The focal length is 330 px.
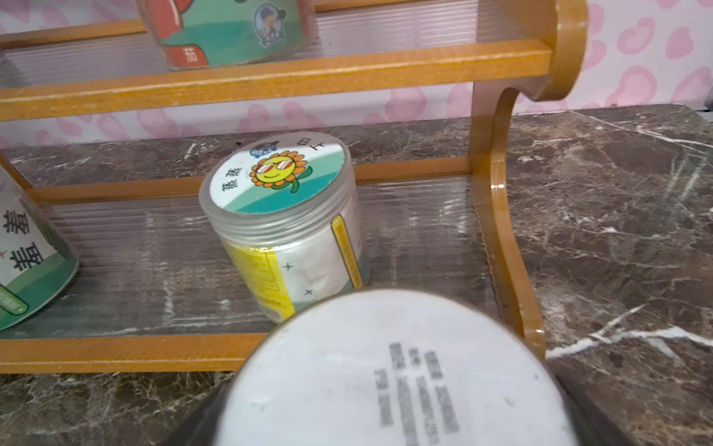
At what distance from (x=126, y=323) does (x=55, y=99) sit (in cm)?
17.2

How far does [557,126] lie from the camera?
372 millimetres

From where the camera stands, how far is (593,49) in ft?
1.256

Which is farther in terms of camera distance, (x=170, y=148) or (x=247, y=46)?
(x=170, y=148)

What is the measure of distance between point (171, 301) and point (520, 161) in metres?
0.345

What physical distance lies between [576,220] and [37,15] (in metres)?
0.678

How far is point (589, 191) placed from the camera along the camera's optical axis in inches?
11.35

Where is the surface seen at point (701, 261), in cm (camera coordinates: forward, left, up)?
(22.1, -25.3, -2.6)

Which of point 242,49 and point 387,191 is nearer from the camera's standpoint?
point 242,49

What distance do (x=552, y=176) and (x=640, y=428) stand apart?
21.1cm

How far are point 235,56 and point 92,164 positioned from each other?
43.9 cm

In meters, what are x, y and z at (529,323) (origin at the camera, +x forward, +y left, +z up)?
(0.171, -0.092, -0.050)

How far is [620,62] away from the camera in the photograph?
386 millimetres

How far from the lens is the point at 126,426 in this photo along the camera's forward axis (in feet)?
0.712

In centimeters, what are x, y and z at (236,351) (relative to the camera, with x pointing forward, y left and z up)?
(21.0, 7.0, -7.1)

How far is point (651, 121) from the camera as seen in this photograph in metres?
0.352

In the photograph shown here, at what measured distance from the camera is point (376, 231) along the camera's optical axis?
0.955ft

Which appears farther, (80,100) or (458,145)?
(458,145)

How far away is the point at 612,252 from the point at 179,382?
320mm

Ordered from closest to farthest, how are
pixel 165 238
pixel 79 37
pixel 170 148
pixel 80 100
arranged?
pixel 80 100
pixel 79 37
pixel 165 238
pixel 170 148

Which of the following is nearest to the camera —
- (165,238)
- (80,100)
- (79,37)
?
(80,100)

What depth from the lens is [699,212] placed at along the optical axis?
0.823ft

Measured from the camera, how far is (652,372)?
0.180m
